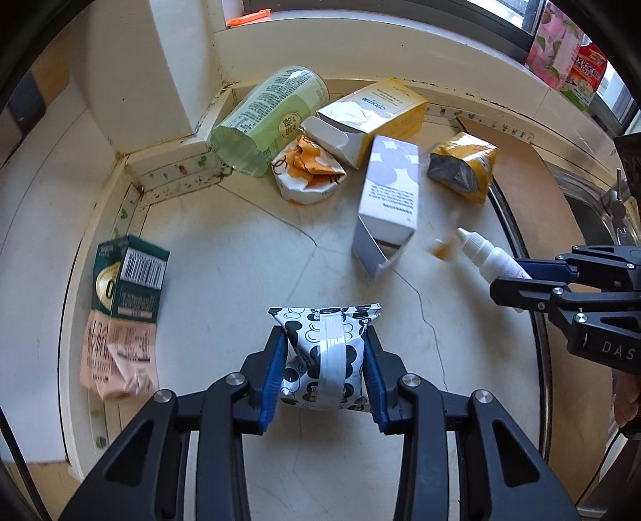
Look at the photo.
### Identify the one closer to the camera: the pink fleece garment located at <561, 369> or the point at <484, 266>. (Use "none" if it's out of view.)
none

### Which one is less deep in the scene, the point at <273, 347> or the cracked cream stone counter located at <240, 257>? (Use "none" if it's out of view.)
The point at <273, 347>

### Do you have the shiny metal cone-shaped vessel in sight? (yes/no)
No

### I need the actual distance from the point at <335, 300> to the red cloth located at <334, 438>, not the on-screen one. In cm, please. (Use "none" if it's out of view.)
none

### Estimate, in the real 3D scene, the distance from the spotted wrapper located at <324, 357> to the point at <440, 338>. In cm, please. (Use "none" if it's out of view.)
About 8.5 centimetres

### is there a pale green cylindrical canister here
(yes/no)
Yes

